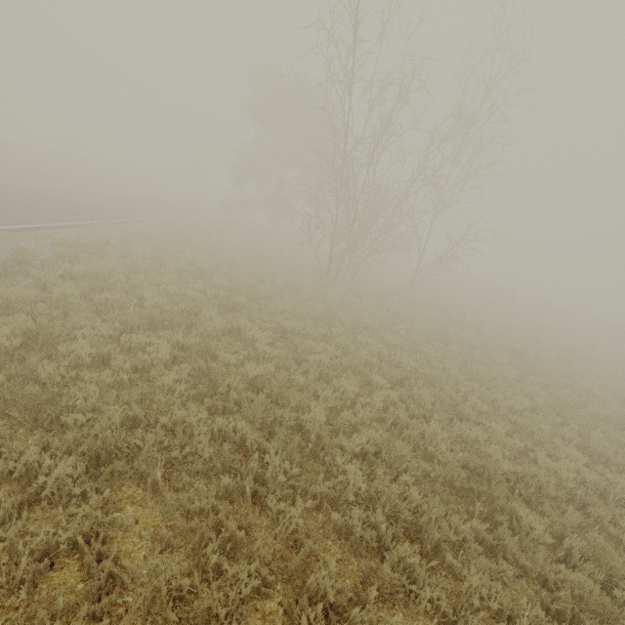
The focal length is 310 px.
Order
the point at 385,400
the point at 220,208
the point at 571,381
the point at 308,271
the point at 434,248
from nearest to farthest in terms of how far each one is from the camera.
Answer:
the point at 385,400 < the point at 571,381 < the point at 308,271 < the point at 220,208 < the point at 434,248

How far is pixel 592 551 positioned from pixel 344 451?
3.78 metres

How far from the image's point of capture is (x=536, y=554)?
4.58m

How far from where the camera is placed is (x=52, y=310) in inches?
266

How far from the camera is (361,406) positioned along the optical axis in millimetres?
7012

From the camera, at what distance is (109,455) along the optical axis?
414cm

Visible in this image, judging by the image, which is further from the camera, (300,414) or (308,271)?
(308,271)

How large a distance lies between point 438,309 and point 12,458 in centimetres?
1902

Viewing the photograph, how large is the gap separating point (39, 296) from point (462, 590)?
9648mm

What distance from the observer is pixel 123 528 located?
3504 millimetres

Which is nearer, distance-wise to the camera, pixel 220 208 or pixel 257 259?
pixel 257 259

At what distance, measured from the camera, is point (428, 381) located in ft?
30.9

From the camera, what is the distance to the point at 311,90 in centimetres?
2698

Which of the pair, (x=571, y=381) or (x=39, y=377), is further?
(x=571, y=381)

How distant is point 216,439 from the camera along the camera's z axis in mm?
4590

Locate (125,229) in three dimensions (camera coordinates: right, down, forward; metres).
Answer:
(-9.60, -4.29, 16.05)

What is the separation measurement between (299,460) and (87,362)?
393 centimetres

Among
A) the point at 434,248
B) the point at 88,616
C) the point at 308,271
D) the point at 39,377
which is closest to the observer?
the point at 88,616

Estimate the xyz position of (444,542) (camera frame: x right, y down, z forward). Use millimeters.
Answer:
(1728, 3004, 4082)

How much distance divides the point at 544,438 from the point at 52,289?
12.3 m
